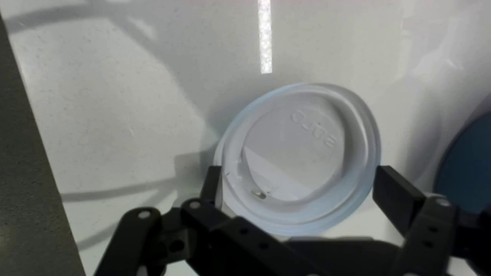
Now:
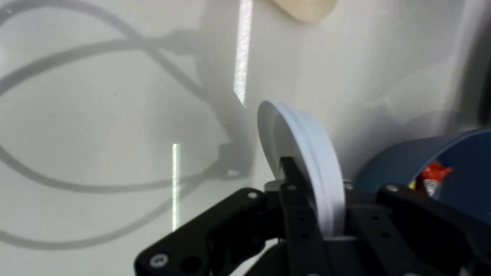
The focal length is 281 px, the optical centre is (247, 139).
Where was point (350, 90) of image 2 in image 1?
[436, 56]
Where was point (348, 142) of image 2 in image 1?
[433, 116]
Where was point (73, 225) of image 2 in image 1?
hidden
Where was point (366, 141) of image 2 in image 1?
[453, 113]
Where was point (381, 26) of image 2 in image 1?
out of view
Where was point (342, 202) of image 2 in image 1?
on the gripper
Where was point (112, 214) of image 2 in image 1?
hidden
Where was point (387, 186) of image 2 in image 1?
on the gripper
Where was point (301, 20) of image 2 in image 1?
out of view
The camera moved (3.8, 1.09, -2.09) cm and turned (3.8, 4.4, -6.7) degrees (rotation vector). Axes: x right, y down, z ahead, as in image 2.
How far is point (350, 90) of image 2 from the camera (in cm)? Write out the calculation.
Match in image 1: (436, 56)
Lens distortion: small
With the camera's turn undone = (436, 56) rotated by (-3.8, -4.4, 6.7) degrees = (410, 99)
Disparity in x = 410 − 350 = 60 px
Pixels from centre = 410 − 247 = 163 px
Depth = (focal length × move right − pixels from centre × move ahead) ÷ disparity = (281 × 3.8 − 163 × (-2.09)) ÷ 60 = (1067.8 − (-340.67)) ÷ 60 = 1408.47 ÷ 60 = 23.5 cm
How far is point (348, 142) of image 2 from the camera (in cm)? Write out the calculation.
Match in image 1: (433, 116)
Lens distortion: small
With the camera's turn undone = (433, 116) rotated by (-3.8, -4.4, 6.7) degrees = (404, 155)
Disparity in x = 404 − 348 = 56 px
Pixels from centre = 404 − 247 = 157 px
Depth = (focal length × move right − pixels from centre × move ahead) ÷ disparity = (281 × 3.8 − 157 × (-2.09)) ÷ 56 = (1067.8 − (-328.13)) ÷ 56 = 1395.93 ÷ 56 = 24.9 cm
